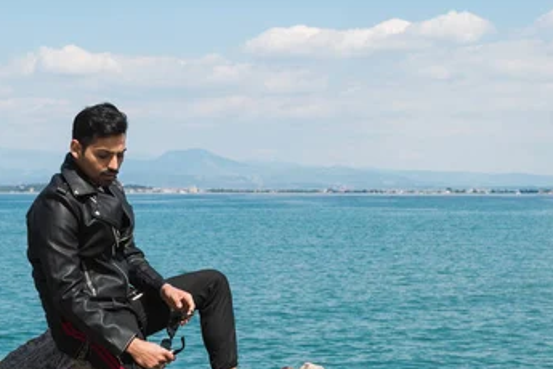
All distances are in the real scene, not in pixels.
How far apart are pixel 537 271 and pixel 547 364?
32.0 metres

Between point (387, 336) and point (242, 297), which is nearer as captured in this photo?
point (387, 336)

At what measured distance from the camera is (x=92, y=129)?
7.40 m

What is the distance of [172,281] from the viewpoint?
25.4 feet

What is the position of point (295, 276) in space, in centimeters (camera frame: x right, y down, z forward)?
(107, 513, 5289)

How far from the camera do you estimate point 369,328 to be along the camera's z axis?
33.4 metres

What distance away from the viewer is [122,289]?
742 cm

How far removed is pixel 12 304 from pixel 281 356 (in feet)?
61.8

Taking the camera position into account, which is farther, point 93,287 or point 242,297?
point 242,297

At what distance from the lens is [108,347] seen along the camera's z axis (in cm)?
698

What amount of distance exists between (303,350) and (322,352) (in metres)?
0.58

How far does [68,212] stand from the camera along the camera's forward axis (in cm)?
715

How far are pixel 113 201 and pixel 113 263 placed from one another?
0.49 metres

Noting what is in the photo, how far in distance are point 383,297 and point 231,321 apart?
3600 cm

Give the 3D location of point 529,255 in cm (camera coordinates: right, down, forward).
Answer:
(1894, 534, 7136)

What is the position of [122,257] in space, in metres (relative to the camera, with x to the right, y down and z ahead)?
(-1.25, 0.59, 7.71)

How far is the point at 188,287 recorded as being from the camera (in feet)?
25.3

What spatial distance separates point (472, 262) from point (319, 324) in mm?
32382

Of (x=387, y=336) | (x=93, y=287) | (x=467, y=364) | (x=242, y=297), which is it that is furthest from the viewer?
(x=242, y=297)

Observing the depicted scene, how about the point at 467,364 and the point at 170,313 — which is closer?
the point at 170,313

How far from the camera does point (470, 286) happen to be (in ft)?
159

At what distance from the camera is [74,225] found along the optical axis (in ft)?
23.5

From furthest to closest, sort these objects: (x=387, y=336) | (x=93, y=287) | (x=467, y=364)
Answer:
(x=387, y=336) → (x=467, y=364) → (x=93, y=287)
